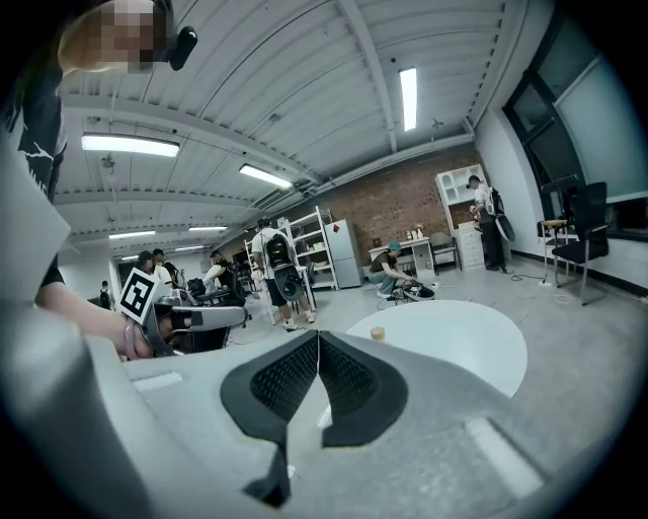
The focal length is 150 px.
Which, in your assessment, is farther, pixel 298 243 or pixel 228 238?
pixel 228 238

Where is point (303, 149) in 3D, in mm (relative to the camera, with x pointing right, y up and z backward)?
(-354, 1991, -2497)

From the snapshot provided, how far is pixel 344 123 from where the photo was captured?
2001 mm

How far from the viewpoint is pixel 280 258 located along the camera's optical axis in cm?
185.8

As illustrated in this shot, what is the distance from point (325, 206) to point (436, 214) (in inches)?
105.76

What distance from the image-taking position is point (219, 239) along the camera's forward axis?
5.541 metres

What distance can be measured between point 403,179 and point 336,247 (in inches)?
85.43

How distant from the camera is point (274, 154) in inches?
91.41

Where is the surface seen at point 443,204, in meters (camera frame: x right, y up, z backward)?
(2.527, 1.102, -2.620)

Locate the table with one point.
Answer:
(465,344)

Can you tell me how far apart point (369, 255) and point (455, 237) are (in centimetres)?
189.5

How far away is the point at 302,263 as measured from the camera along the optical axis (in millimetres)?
4349

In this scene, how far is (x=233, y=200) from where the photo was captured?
3.551m

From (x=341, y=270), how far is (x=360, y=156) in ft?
8.695

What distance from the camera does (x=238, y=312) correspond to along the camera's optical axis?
214 mm

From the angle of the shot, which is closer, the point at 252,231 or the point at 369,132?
the point at 369,132

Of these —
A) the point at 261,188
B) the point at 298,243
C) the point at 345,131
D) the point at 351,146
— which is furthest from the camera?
the point at 298,243

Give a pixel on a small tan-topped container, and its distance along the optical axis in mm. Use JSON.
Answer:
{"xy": [378, 331], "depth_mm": 283}

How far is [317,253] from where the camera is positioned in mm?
4100
